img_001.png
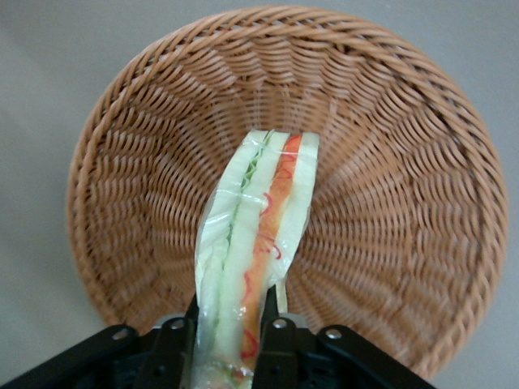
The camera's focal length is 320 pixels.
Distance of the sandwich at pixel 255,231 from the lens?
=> Approx. 15.4 cm
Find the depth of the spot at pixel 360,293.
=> Approx. 25.6 cm
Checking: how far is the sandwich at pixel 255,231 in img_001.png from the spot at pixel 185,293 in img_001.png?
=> Approx. 15.3 cm
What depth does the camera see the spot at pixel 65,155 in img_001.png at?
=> Approx. 28.1 cm
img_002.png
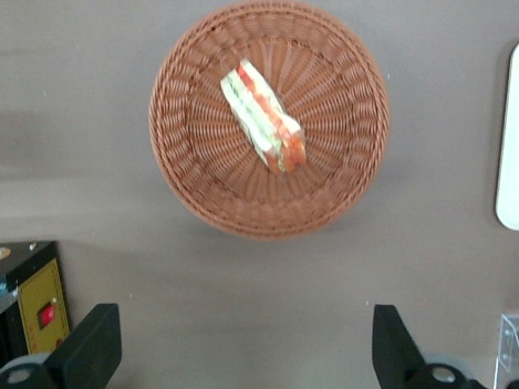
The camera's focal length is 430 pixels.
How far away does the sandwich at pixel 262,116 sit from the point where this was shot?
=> Approx. 46.6 cm
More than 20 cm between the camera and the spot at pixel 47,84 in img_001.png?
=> Yes
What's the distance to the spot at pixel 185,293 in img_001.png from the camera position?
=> Approx. 27.6 cm
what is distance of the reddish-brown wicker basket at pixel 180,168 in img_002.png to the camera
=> Approx. 55.8 cm
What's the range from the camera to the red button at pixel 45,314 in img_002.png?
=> Approx. 59.0 cm
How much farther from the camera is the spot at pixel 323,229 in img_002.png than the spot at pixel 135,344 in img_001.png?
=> 50.1 cm
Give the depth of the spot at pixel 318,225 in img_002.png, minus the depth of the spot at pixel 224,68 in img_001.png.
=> 34.0 cm
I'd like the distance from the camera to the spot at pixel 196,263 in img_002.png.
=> Approx. 63.5 cm
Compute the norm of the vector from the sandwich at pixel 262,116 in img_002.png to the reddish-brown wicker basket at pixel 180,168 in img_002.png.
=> Approx. 14.8 cm
